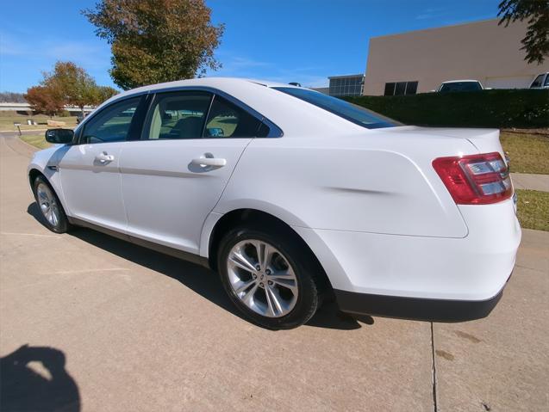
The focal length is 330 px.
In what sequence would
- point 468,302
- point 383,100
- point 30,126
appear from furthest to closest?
point 30,126 > point 383,100 > point 468,302

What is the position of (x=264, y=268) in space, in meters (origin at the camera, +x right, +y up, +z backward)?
(-0.07, -0.41, -2.18)

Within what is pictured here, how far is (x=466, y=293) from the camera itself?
5.31 feet

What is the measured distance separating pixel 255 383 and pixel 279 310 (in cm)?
47

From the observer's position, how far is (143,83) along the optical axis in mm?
14797

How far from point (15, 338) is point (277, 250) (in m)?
1.87

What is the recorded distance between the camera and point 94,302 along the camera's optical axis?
2645mm

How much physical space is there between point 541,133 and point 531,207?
691cm

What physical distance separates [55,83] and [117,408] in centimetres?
4882

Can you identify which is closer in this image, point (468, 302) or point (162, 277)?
point (468, 302)

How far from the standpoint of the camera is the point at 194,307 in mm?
2568

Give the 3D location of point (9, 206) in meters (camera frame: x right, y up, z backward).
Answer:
(-4.29, 0.00, -5.40)

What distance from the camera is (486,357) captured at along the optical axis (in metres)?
2.02

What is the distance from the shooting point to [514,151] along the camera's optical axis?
848 cm

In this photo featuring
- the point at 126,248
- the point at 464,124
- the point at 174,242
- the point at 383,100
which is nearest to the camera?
the point at 174,242

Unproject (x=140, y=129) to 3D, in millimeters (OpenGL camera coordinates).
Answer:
(-1131, 649, -2818)

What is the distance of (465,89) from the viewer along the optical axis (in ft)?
50.8

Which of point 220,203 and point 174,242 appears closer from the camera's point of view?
point 220,203

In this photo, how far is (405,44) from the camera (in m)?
30.1

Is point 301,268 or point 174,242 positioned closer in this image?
point 301,268

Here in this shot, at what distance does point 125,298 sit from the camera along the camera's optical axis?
2680 millimetres

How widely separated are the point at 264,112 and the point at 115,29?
54.2ft

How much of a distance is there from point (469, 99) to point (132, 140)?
1252cm
